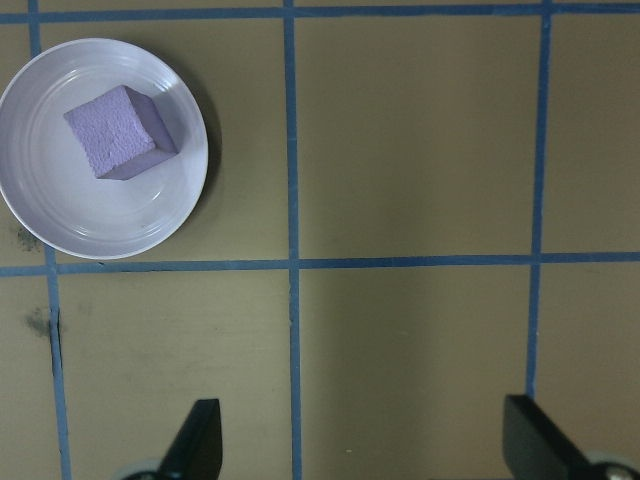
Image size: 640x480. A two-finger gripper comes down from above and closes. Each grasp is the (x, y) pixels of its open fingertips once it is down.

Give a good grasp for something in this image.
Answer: [[99, 91], [152, 177]]

